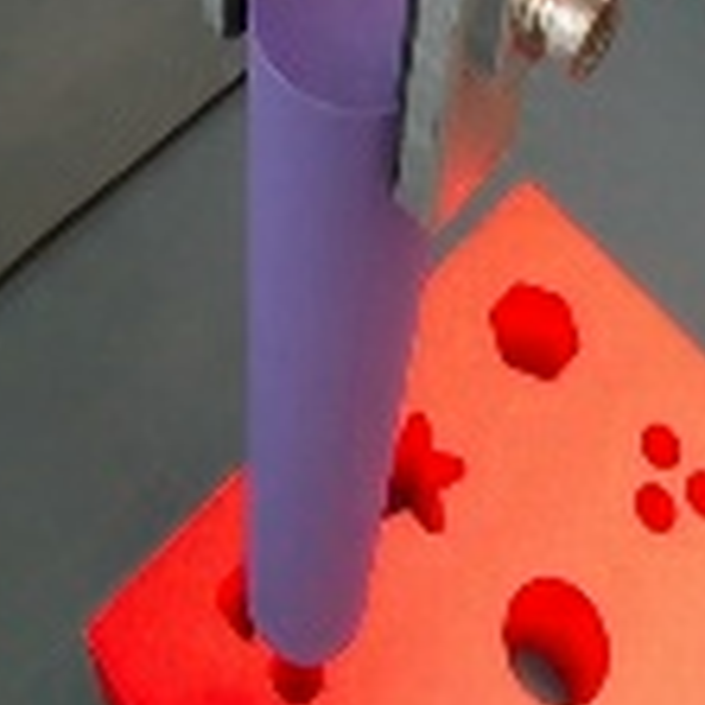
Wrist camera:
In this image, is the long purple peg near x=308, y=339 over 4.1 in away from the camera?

Yep.

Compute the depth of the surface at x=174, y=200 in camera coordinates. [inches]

18.3 in.

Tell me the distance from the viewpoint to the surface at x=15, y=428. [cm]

41.1 cm.

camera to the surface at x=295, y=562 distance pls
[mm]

236 mm.

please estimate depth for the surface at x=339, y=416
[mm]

195 mm.

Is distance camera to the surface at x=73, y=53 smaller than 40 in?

Yep.

